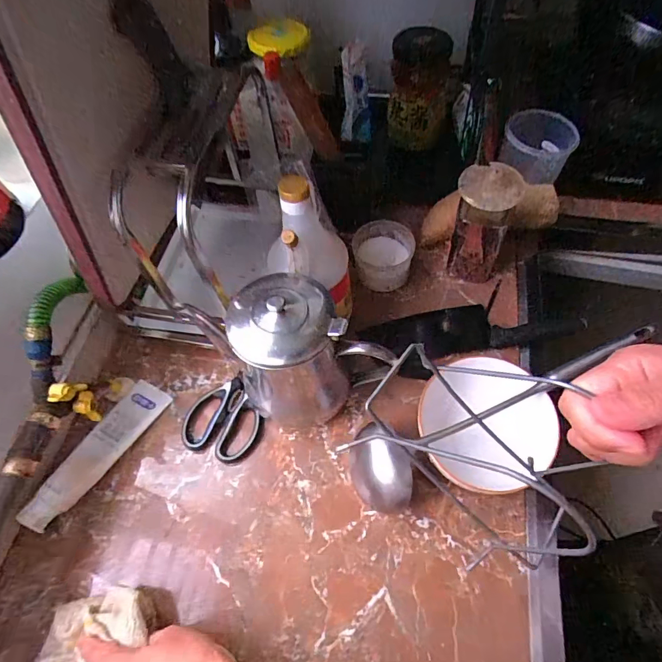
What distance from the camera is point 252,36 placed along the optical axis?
58.9 centimetres

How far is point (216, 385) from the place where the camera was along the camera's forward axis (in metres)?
0.539

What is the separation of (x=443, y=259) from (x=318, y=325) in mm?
306

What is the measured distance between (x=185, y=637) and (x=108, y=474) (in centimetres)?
20.1

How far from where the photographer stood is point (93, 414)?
1.512ft

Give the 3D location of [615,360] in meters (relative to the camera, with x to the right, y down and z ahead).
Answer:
(0.152, 0.016, 0.218)

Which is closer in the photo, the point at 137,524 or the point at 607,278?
the point at 137,524

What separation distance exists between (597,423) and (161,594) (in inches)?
16.58

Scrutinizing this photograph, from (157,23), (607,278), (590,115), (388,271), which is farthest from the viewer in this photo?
(590,115)

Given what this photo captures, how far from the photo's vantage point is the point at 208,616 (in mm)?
409

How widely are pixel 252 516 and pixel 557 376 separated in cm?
34.7

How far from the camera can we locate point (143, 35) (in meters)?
0.374

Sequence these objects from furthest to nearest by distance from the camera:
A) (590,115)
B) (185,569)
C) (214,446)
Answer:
(590,115), (214,446), (185,569)

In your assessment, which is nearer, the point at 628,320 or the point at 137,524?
the point at 137,524

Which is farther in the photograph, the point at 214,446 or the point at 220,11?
the point at 220,11

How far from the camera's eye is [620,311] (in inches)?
27.42

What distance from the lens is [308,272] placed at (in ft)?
1.444

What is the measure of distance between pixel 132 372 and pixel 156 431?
8.9 cm

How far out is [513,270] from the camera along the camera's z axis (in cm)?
59.2

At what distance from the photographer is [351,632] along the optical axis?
0.391m

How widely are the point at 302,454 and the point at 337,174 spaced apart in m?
0.381

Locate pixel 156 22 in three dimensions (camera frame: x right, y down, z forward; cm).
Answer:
(-14.2, -25.2, 37.4)

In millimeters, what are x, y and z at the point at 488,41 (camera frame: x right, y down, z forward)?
(235, -426, 633)
